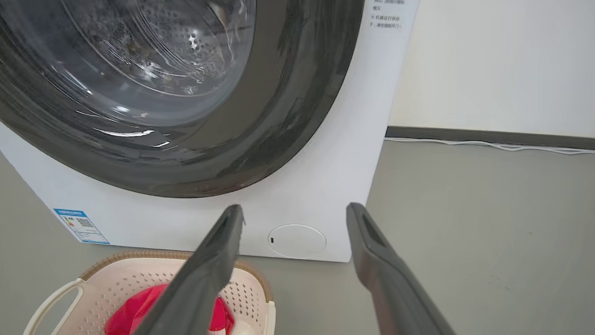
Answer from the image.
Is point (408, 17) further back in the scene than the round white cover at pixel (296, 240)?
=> no
